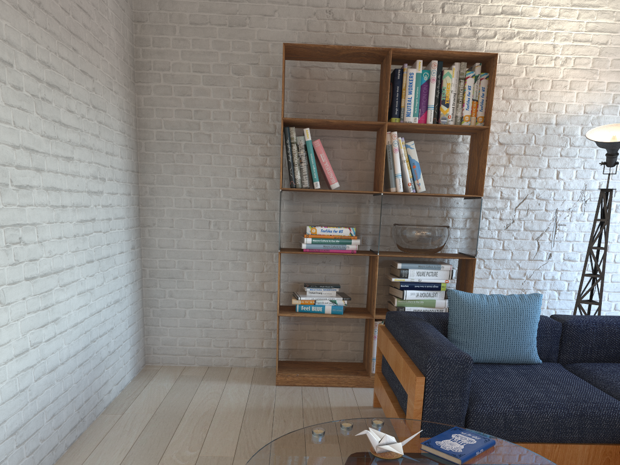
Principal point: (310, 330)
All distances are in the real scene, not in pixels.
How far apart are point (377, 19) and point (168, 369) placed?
285 cm

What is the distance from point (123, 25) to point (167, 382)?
2312mm

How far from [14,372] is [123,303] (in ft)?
4.62

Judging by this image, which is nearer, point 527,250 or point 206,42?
point 206,42

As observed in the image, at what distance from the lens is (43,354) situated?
235 centimetres

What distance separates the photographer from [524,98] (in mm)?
3692

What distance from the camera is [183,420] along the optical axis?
304 centimetres

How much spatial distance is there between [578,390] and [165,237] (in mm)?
2840

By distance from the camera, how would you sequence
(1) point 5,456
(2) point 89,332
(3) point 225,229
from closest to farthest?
1. (1) point 5,456
2. (2) point 89,332
3. (3) point 225,229

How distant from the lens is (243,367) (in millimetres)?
4060

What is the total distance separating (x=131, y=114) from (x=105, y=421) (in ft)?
6.64

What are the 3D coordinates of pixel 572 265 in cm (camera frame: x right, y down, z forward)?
(198, -49, 397)

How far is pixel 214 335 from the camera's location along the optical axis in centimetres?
401

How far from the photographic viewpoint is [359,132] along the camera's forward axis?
371 cm

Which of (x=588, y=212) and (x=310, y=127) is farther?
(x=588, y=212)

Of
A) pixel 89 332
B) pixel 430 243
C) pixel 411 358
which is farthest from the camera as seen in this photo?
pixel 430 243

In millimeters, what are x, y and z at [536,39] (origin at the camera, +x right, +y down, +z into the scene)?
(1550, -1990, 3608)

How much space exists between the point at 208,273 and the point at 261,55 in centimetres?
154

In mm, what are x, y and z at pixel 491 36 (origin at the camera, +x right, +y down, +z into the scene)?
(1238, -2007, 3592)

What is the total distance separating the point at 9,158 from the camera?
202 centimetres

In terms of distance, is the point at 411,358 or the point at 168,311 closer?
the point at 411,358

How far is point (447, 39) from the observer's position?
3587 mm

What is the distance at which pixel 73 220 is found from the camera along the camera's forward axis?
2628mm
